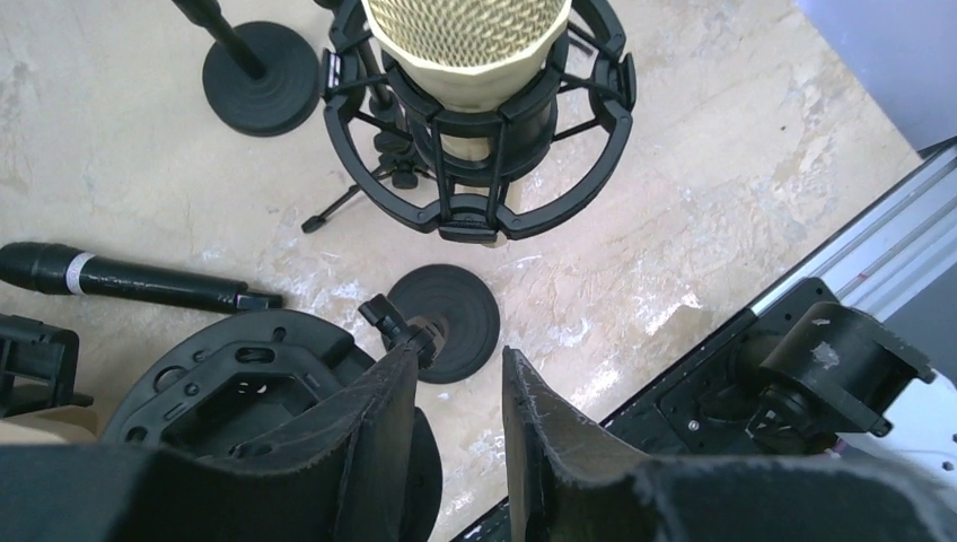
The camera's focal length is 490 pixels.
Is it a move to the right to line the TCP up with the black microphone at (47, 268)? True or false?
False

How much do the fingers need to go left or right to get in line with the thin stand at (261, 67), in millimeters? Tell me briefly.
Around 196 millimetres to the left.

